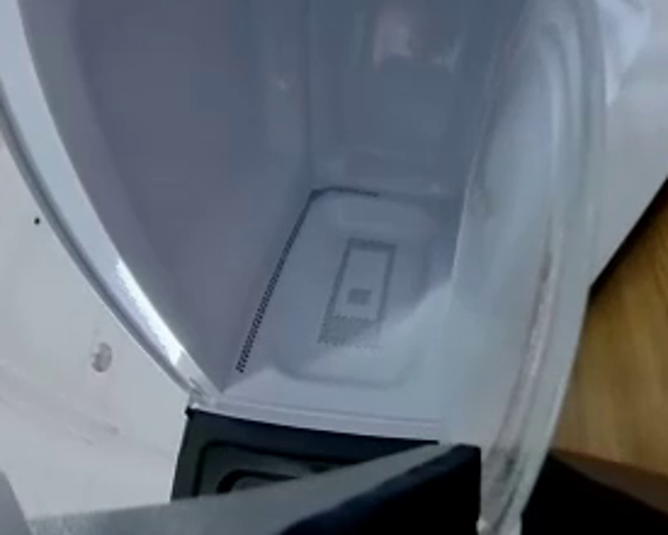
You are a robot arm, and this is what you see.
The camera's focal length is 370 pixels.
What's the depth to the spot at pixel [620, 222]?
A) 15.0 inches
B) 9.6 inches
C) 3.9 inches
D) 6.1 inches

C

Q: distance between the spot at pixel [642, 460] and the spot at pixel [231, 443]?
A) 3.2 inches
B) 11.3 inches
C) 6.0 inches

B

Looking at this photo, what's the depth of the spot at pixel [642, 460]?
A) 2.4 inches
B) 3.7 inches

B

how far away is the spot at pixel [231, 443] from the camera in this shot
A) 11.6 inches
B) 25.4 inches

A

